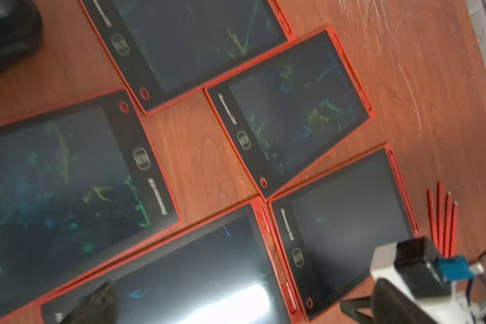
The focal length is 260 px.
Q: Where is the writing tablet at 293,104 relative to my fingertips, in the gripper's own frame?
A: 2.3 in to the right, 1.0 in down and 10.1 in forward
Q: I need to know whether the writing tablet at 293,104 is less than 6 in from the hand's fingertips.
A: No
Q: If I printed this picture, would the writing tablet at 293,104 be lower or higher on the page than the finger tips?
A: Higher
